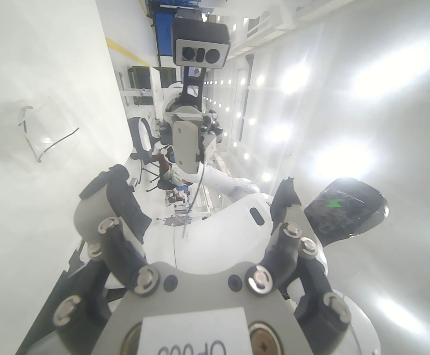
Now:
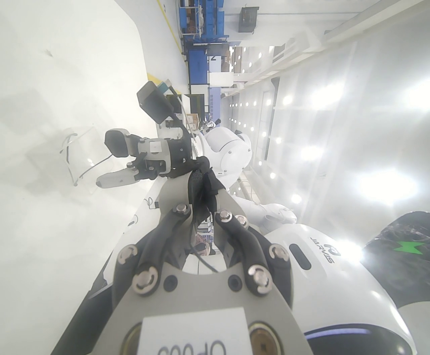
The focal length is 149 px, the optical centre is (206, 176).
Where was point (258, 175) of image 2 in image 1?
[233, 156]
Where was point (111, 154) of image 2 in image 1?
[75, 130]
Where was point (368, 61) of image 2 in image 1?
[332, 44]
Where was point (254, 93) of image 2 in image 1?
[229, 70]
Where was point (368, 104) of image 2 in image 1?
[329, 88]
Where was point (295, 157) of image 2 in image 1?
[266, 138]
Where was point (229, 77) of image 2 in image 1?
hidden
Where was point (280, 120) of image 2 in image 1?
[254, 100]
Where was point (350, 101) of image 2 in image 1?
[315, 84]
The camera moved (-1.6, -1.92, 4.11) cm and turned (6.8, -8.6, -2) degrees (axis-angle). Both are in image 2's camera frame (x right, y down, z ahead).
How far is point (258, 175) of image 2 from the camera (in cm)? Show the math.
Same point in image 1: (233, 156)
Lens distortion: small
Without the rotation = (233, 156) rotated by (-6.8, 8.6, 2) degrees = (257, 175)
Disparity in x = 257 − 258 = -1 px, too small to triangulate
Depth ≈ 650.3 cm
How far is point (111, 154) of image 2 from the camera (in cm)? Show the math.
Same point in image 1: (75, 130)
Lens distortion: small
Without the rotation = (75, 130) rotated by (-6.8, 8.6, 2) degrees = (114, 149)
Disparity in y = 149 − 154 = -5 px, too small to triangulate
Depth ≈ 39.8 cm
